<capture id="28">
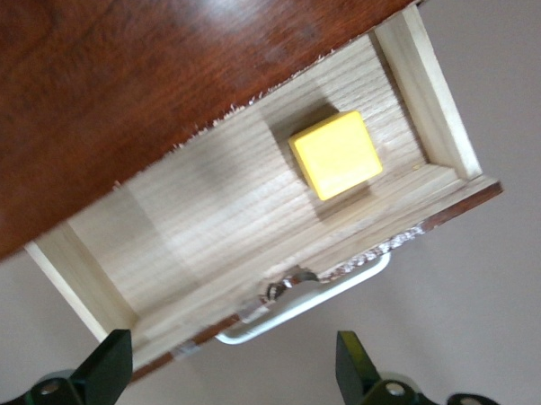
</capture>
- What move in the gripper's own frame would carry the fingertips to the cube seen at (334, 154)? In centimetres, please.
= 6.5 to the right, then 9.9 up, then 8.8 forward
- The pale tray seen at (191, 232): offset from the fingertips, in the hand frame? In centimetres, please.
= 4.7 to the left, then 3.7 up, then 14.6 forward
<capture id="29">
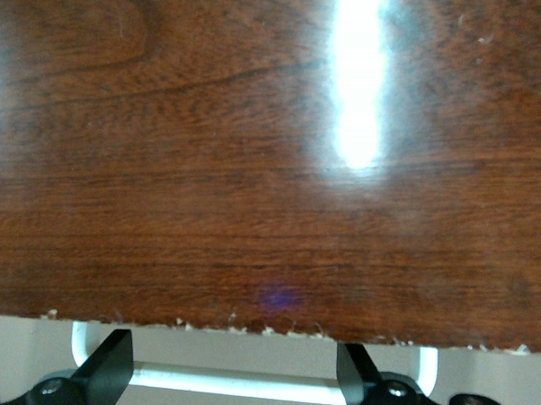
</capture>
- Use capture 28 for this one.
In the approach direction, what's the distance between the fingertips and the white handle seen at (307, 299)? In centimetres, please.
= 12.5
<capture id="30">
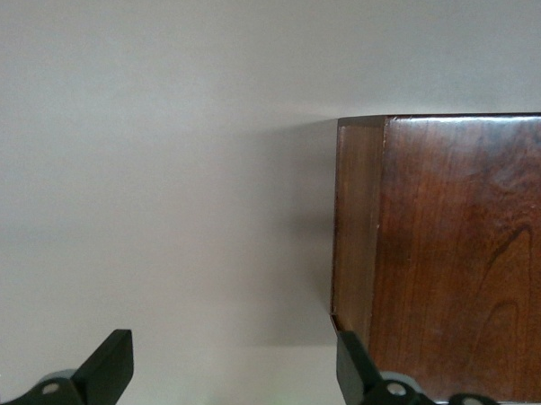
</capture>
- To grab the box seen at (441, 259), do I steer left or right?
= right
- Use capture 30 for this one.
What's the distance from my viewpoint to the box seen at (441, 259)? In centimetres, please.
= 37.7
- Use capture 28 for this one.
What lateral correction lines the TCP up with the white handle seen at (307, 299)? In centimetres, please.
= 5.3 to the right
